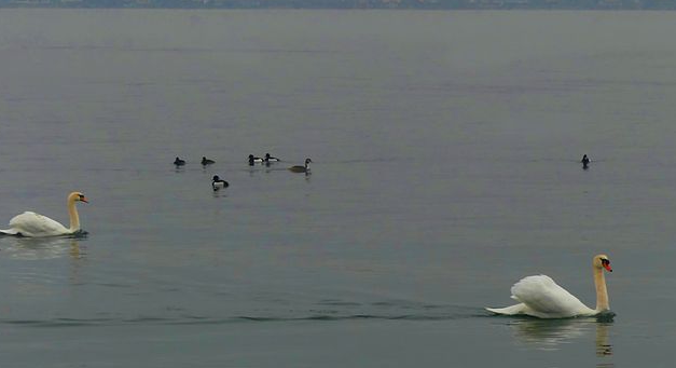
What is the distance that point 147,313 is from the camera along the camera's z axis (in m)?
28.6

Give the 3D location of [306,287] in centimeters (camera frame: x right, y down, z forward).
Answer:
(-51, 169, 3139)

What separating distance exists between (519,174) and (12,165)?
15.0 metres

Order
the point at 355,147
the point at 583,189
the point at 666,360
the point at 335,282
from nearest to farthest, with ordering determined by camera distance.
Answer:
the point at 666,360 < the point at 335,282 < the point at 583,189 < the point at 355,147

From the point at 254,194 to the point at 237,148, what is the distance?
17059mm

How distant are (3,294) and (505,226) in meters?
13.8

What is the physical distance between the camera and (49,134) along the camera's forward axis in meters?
71.4

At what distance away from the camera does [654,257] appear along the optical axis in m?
35.4

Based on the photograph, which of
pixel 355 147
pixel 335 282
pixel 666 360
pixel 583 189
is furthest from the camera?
pixel 355 147

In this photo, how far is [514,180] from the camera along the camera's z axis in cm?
5243

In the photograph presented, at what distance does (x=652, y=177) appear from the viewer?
5365 centimetres

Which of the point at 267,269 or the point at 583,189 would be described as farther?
the point at 583,189

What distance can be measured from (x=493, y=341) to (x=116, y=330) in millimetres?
5275

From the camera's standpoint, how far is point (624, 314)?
28.5m

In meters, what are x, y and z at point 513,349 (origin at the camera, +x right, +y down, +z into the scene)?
(2.33, 2.19, 25.45)

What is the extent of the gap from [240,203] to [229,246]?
938 cm

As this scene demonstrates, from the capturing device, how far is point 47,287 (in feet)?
103

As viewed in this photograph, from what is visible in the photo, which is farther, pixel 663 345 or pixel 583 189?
pixel 583 189

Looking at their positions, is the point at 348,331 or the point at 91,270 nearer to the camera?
the point at 348,331

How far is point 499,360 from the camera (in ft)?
80.3

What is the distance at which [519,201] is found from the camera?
4660 centimetres

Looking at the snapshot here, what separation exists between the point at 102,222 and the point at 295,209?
5.02 metres

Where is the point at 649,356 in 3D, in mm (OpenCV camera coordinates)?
(4055, 2247, 24899)
